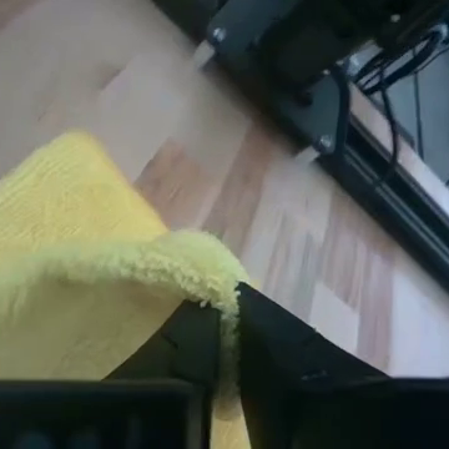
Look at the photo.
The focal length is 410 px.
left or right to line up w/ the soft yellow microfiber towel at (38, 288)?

Left.

